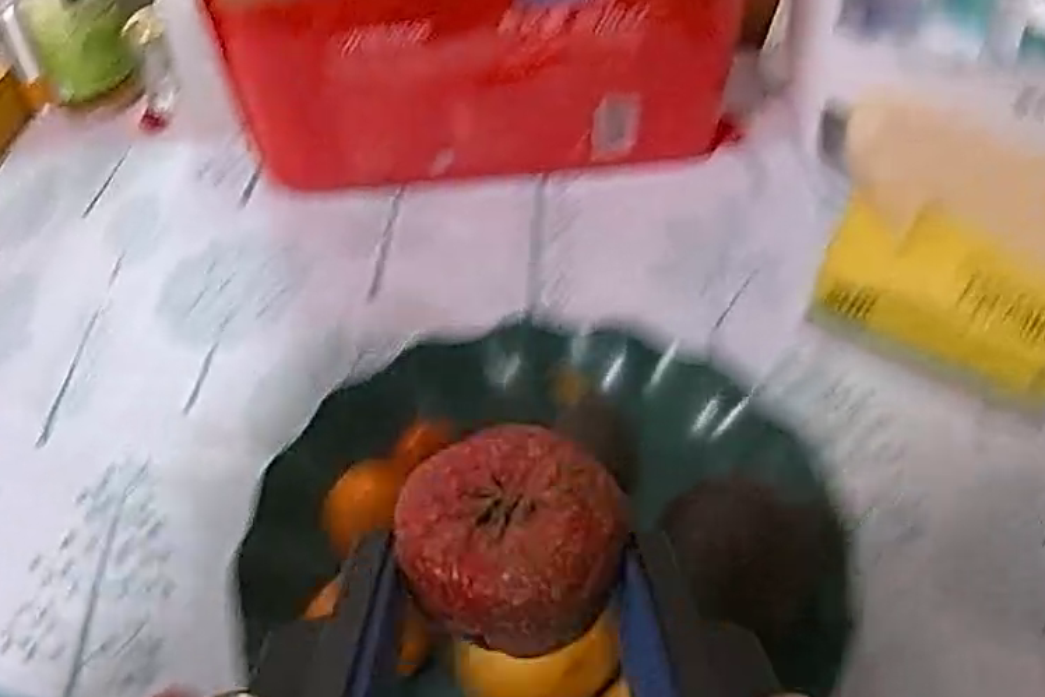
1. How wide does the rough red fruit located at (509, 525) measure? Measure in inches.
Roughly 1.2 in
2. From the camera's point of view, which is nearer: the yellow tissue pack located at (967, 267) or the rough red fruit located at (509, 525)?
The rough red fruit
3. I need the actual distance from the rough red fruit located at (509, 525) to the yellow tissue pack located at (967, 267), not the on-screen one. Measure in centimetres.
Roughly 32.7 cm
